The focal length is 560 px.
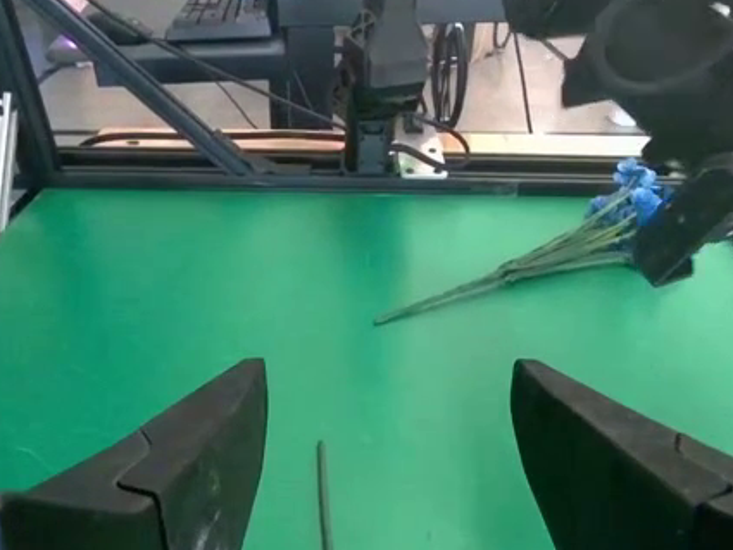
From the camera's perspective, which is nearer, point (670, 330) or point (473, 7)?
point (670, 330)

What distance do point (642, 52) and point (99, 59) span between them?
48.3 centimetres

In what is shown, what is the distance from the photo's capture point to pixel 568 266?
498 mm

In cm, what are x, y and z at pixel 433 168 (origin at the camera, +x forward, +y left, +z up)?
(61.3, -7.2, 11.6)

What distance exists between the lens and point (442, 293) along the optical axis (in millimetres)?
464

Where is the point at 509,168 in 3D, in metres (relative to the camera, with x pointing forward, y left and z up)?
(0.642, -0.161, 0.121)

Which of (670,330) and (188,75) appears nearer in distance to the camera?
(670,330)

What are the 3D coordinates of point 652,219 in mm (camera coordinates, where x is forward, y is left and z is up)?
(213, -107, 20)

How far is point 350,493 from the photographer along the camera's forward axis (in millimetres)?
316

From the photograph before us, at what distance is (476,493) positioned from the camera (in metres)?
0.319

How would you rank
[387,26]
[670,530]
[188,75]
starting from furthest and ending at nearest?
1. [188,75]
2. [387,26]
3. [670,530]

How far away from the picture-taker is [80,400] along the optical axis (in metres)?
0.361

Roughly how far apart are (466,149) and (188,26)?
44.4 cm

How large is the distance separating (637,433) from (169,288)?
1.432 ft

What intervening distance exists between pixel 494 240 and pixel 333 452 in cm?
28.2

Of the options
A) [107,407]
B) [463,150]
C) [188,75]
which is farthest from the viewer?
[188,75]

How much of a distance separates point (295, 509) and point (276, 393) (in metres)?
0.087

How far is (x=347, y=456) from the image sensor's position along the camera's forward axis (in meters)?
0.337

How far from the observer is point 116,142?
0.656 m

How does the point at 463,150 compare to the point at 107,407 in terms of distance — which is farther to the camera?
the point at 463,150

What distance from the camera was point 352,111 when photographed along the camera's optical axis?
569 millimetres

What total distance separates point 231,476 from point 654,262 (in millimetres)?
188

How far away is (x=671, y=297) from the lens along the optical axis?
0.478 m
